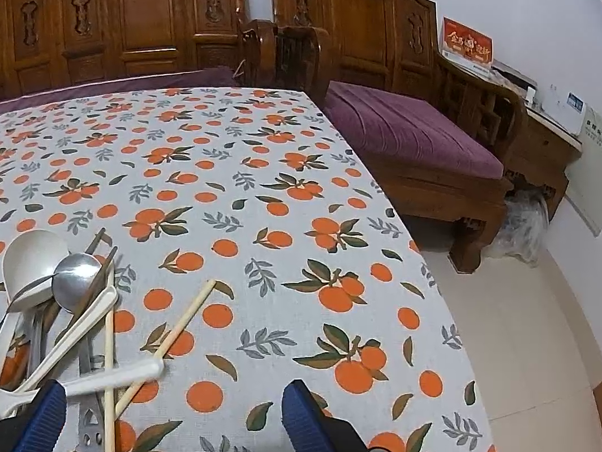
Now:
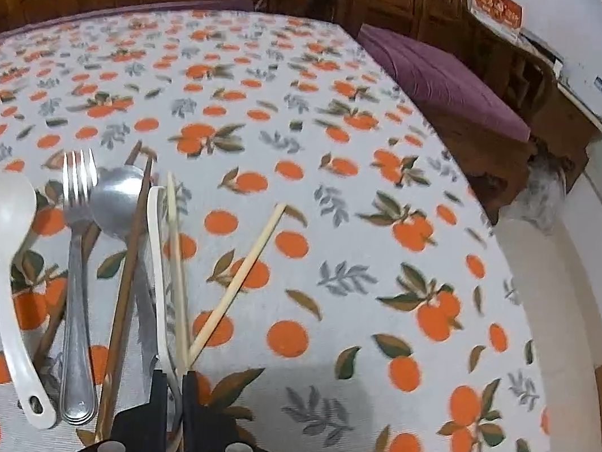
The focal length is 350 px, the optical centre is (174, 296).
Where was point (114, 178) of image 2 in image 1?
[72, 263]
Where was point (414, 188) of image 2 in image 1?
[349, 251]
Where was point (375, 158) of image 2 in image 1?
[312, 226]
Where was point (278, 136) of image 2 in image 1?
[220, 216]
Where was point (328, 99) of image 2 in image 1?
[275, 173]
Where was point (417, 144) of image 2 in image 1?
[361, 206]
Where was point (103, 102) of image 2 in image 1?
[73, 188]
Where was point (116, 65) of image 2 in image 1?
[90, 150]
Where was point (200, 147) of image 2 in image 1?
[149, 231]
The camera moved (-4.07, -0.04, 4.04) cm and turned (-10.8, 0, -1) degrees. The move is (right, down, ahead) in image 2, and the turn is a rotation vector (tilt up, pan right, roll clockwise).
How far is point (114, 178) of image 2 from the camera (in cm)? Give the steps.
Same point in image 1: (72, 263)
Lens distortion: too large to triangulate
Estimated depth ≈ 21.0 cm
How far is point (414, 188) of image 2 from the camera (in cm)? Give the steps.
Same point in image 1: (349, 251)
Lens distortion: too large to triangulate
Estimated depth ≈ 22.4 cm
